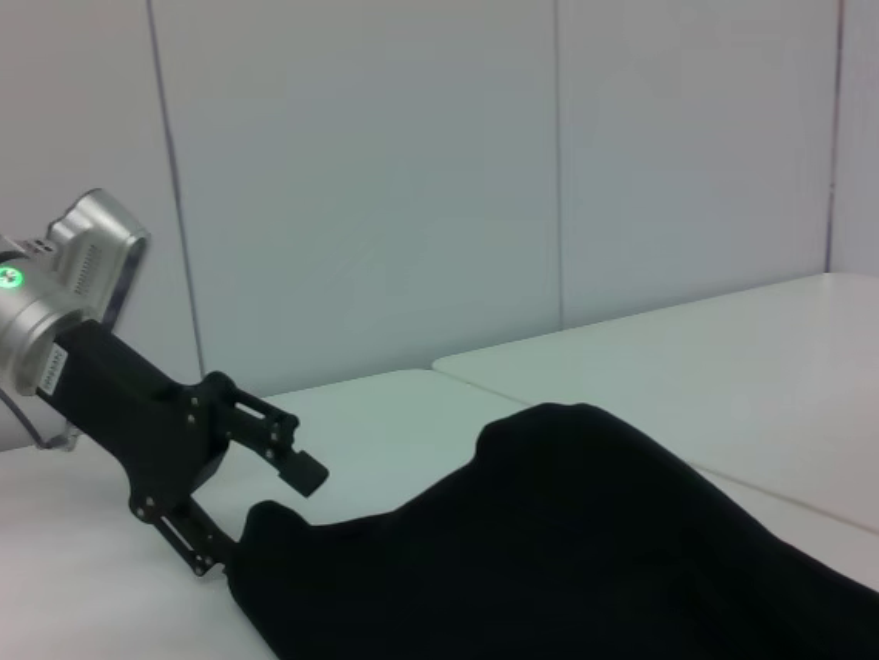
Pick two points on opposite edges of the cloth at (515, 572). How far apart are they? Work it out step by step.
True size ≈ 29.2 cm
Opposite edges: (229, 572), (835, 572)
Size in pixels = 835 - 229 = 606 px
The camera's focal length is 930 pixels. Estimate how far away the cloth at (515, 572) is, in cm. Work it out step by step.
Depth = focal length × true size / size in pixels = 930 × 29.2 / 606 = 44.8 cm
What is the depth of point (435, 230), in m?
0.88
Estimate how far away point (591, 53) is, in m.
0.92
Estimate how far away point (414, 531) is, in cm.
51.9
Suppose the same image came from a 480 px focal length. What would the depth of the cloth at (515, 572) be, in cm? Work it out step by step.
Depth = focal length × true size / size in pixels = 480 × 29.2 / 606 = 23.1 cm
